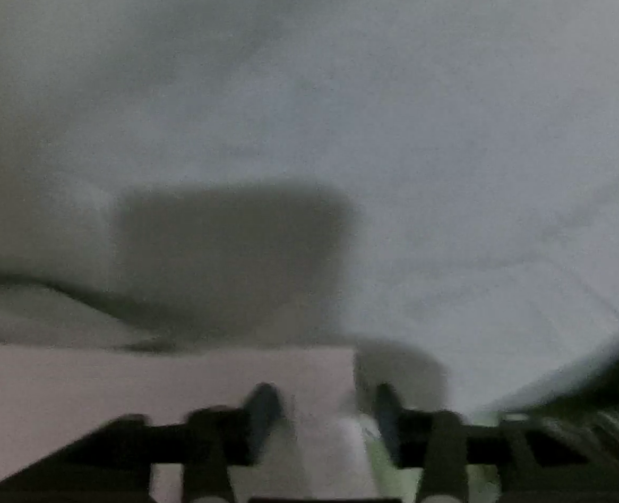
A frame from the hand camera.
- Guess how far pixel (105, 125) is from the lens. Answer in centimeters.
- ~10.3 centimeters
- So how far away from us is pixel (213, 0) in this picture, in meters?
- ~0.084 meters
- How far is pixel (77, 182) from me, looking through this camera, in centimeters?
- ~11.3 centimeters
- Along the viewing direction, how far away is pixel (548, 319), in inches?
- ~5.8 inches
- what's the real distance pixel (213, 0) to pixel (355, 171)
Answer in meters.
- ~0.062 meters
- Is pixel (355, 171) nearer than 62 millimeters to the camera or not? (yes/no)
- no
